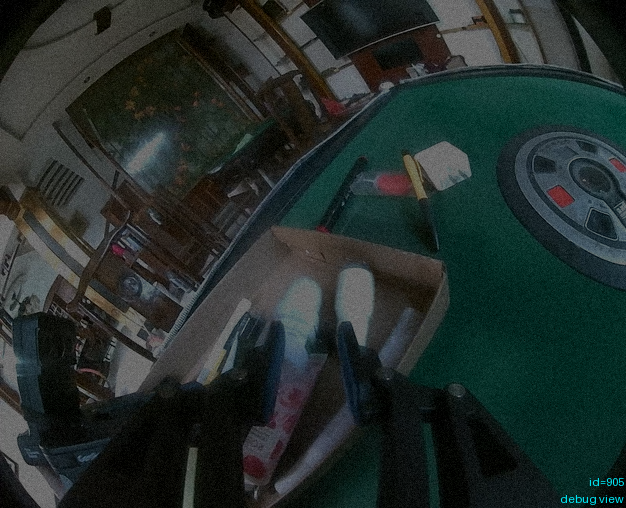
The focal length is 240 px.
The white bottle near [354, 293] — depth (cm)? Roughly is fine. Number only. 15
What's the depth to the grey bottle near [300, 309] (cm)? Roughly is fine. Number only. 15
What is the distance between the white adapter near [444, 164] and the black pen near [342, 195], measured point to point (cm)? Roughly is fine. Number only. 13
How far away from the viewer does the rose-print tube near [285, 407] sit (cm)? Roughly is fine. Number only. 12
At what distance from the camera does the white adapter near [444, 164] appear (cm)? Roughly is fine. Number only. 19
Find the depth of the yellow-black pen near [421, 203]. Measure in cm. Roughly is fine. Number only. 20
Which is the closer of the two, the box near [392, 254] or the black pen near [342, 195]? box
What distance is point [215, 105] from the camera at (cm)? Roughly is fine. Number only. 232
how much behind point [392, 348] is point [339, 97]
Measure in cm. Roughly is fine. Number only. 218
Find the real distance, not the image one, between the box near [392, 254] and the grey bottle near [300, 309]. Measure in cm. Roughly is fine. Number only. 7
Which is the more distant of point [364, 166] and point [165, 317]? point [165, 317]
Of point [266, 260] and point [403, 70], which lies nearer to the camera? point [266, 260]
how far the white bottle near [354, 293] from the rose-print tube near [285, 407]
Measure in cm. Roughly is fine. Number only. 8
